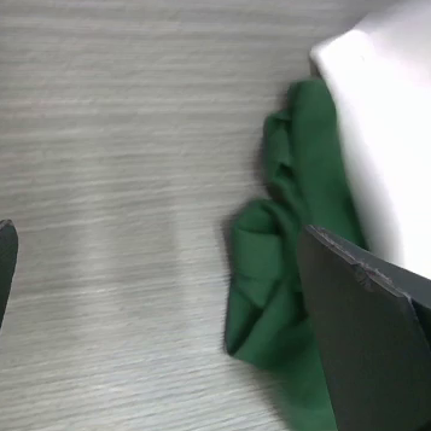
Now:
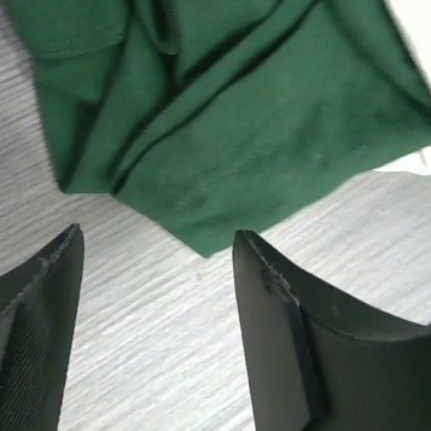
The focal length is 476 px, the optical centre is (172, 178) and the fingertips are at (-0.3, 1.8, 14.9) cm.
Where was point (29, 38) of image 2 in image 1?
[240, 263]
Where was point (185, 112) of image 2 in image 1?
[305, 330]
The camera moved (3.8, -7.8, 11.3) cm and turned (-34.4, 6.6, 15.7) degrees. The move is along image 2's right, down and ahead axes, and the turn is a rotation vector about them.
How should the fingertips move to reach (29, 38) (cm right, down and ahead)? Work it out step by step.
Match in image 1: (240, 263)
Lens distortion: small
With the camera's turn undone = (240, 263) rotated by (34.4, -6.6, -15.7) degrees = (167, -49)
Shift in x = 167 - 29 = 138 px
Pixels from centre = 167 - 172 = -5 px
Depth = (focal length * move right - pixels from centre * move ahead) / shift = (476 * 3.8 - (-5) * 11.3) / 138 = (1808.8 - (-56.5)) / 138 = 1865.3 / 138 = 13.5 cm
Right of the camera = (x - centre x) * depth / focal length = (29 - 172) * 13.5 / 476 = -4.1 cm
Down from the camera = (y - centre y) * depth / focal length = (38 - 178) * 13.5 / 476 = -4.0 cm
From the fingertips = (right, down, depth) - fingertips = (-4.1, -4.0, 13.5) - (-0.3, 1.8, 14.9) = (-3.8, -5.8, -1.4) cm
Is that point where the fingertips would close? no
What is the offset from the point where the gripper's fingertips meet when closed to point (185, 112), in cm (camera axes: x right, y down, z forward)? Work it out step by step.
Match in image 1: (305, 330)
Lens distortion: small
With the camera's turn undone = (305, 330) rotated by (34.4, -6.6, -15.7) degrees = (244, 4)
Shift in y = 4 - 112 = -108 px
Pixels from centre = 4 - 178 = -174 px
Depth = (focal length * move down - pixels from centre * move ahead) / shift = (476 * (-7.8) - (-174) * 11.3) / (-108) = (-3712.8 - (-1966.2)) / (-108) = -1746.6 / (-108) = 16.2 cm
Right of the camera = (x - centre x) * depth / focal length = (185 - 172) * 16.2 / 476 = 0.4 cm
Down from the camera = (y - centre y) * depth / focal length = (112 - 178) * 16.2 / 476 = -2.2 cm
From the fingertips = (right, down, depth) - fingertips = (0.4, -2.2, 16.2) - (-0.3, 1.8, 14.9) = (0.7, -4.0, 1.3) cm
Is that point where the fingertips would close? no
